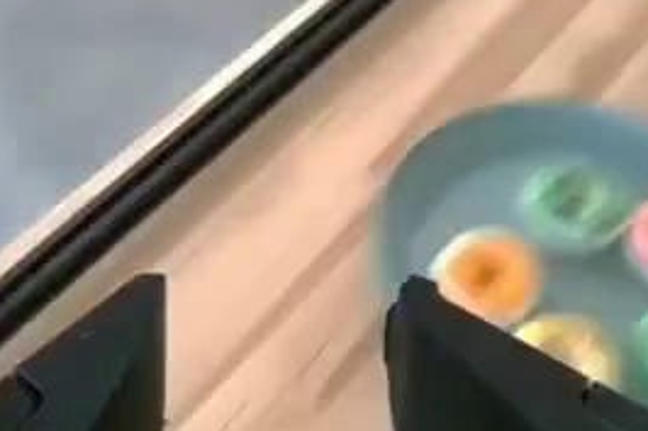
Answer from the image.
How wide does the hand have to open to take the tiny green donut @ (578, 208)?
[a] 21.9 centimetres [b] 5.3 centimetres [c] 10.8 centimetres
[b]
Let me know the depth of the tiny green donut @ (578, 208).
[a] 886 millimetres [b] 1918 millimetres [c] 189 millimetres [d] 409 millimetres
[d]
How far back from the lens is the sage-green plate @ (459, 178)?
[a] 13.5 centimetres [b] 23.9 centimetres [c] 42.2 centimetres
[c]
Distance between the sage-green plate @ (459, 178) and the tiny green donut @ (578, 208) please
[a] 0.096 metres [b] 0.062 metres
[b]
